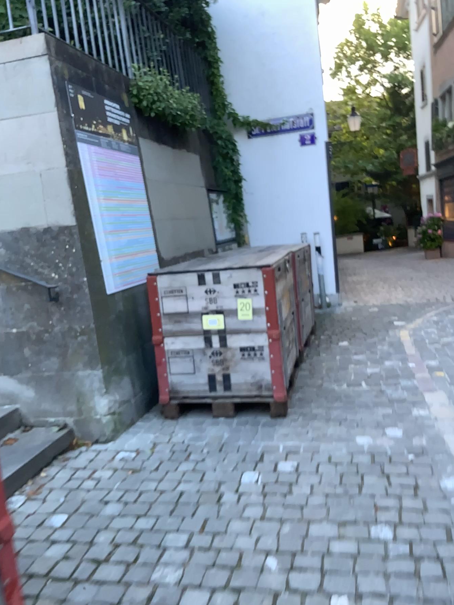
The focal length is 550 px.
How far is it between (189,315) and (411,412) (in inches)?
57.8

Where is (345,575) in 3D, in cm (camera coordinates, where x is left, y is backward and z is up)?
(-41, -189, -94)

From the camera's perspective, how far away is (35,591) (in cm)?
197

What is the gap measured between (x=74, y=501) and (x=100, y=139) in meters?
2.23

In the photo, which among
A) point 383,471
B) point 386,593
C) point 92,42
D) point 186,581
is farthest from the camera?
point 92,42

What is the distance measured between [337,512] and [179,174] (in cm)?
342

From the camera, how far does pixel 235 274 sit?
3350 mm

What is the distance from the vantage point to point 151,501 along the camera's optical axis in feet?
8.22

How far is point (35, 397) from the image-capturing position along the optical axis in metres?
3.33

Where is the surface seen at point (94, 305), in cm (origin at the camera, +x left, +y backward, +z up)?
(79, -327, -2)

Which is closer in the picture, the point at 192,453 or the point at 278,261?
the point at 192,453

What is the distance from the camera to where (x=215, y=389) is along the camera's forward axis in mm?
3457

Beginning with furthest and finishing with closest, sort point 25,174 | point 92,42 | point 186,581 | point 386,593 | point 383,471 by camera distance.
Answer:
point 92,42 > point 25,174 > point 383,471 > point 186,581 > point 386,593

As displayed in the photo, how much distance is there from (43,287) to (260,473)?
1.66 m

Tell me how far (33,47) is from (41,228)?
103 cm

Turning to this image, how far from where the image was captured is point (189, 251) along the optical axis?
4.89m

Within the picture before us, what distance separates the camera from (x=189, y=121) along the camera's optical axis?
496 cm

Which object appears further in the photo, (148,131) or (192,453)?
(148,131)

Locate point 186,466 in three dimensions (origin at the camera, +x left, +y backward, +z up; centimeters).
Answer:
(21, -284, -85)

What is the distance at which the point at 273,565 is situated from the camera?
198cm

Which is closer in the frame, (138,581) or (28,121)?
(138,581)

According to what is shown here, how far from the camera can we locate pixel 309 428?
10.5 feet

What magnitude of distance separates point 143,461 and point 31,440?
2.25ft
